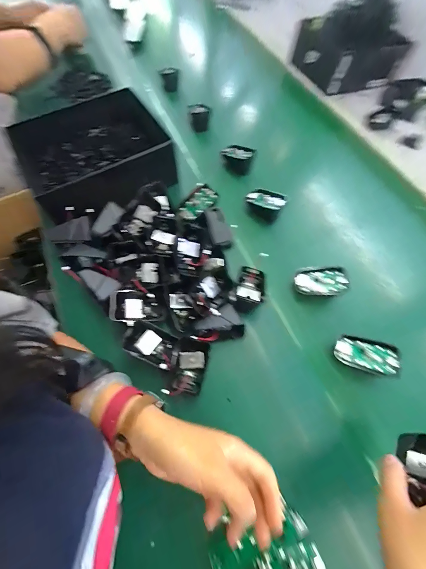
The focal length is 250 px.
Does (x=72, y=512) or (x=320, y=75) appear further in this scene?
(x=320, y=75)

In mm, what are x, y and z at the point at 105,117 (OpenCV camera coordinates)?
(-217, -336, 505)

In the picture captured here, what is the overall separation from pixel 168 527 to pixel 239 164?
25.80 inches

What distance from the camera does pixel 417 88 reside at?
0.665 meters

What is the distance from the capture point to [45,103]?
0.629m

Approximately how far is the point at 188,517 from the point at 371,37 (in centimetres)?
107.5

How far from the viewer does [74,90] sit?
0.610 m

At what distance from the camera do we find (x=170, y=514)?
410 millimetres

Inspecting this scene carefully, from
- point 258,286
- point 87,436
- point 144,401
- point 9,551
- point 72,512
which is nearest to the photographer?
point 9,551

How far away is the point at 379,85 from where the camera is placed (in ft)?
2.182

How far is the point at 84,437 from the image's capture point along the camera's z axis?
0.200 meters

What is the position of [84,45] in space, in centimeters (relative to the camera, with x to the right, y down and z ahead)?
(-33.7, -62.3, 65.5)

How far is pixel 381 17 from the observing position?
0.580m

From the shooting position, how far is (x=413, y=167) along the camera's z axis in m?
0.566

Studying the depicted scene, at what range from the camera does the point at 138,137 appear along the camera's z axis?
496mm

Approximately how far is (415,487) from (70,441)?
312 mm

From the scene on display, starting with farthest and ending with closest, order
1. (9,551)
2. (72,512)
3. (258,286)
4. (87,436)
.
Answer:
1. (258,286)
2. (87,436)
3. (72,512)
4. (9,551)

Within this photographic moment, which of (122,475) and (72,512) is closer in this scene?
(72,512)

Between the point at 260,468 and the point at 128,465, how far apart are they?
1.106 feet

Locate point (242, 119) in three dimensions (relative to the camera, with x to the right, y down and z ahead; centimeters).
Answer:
(16.1, -91.4, 138.6)

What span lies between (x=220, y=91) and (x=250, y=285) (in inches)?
49.26

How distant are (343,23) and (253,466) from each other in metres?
0.911
